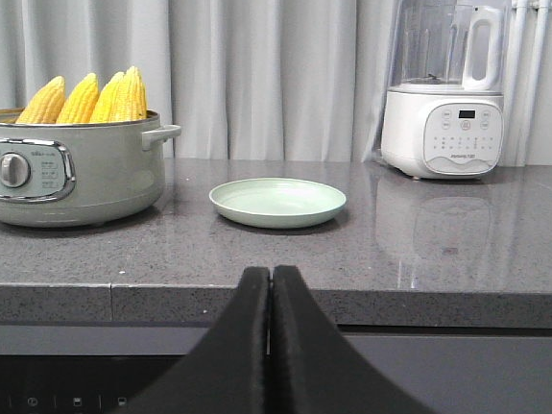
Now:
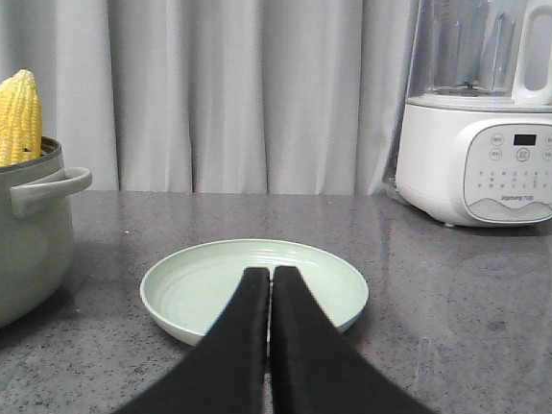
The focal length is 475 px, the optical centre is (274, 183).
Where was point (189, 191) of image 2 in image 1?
[226, 158]
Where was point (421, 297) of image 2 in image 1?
[384, 211]
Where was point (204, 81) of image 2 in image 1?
[237, 75]
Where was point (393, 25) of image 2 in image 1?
[379, 32]
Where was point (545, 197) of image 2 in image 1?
[483, 156]
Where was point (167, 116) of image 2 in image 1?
[210, 102]
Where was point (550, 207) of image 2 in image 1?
[487, 164]
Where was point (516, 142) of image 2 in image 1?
[460, 116]
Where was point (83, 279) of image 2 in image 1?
[167, 200]
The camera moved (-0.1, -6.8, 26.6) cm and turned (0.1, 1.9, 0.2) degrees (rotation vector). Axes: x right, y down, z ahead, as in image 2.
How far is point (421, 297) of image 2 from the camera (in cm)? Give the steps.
Match in image 1: (384, 211)
Lens distortion: small
With the camera's turn undone = (384, 211) rotated by (-0.1, -1.9, -0.2) degrees = (368, 211)
Shift in y = 211 - 297 = -86 px
Pixels from centre = 211 - 183 = 28 px
Depth = (focal length * move down - pixels from centre * move ahead) / shift = (475 * (-6.8) - 28 * 26.6) / (-86) = (-3230 - 744.8) / (-86) = -3974.8 / (-86) = 46.2 cm
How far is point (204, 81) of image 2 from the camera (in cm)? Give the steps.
Match in image 1: (237, 75)
Lens distortion: small
With the camera's turn undone = (237, 75) rotated by (-0.1, -1.9, -0.2) degrees = (221, 76)
Shift in x = 221 - 204 = 17 px
Pixels from centre = 221 - 274 = -53 px
Depth = (focal length * move right - pixels from centre * move ahead) / shift = (475 * (-0.1) - (-53) * 26.6) / 17 = (-47.5 - (-1409.8)) / 17 = 1362.3 / 17 = 80.1 cm
